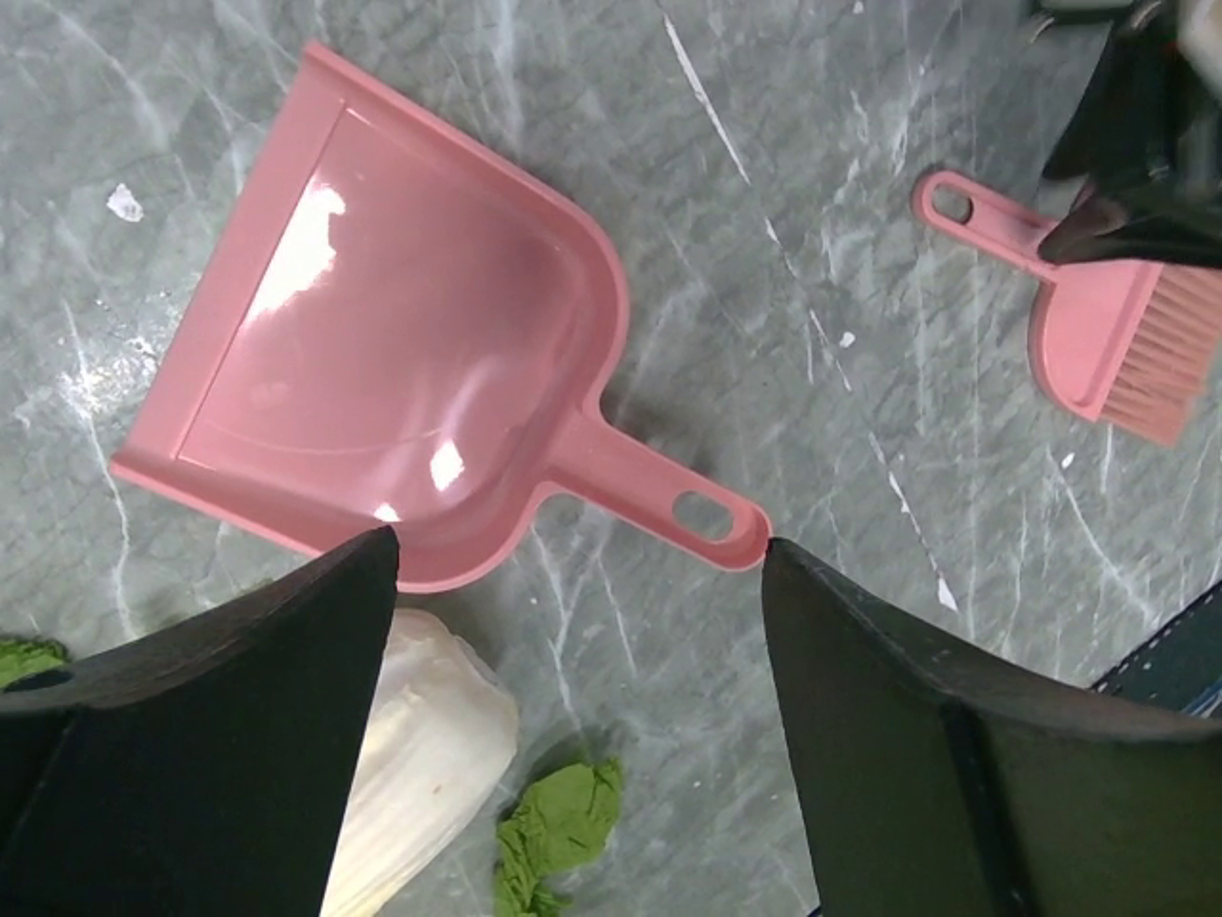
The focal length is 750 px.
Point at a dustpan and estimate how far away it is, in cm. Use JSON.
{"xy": [396, 348], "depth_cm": 25.5}
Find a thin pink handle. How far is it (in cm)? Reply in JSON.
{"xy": [600, 463], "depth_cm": 25.3}
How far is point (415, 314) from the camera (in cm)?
25.3
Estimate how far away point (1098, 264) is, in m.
0.327
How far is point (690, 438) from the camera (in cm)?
29.6
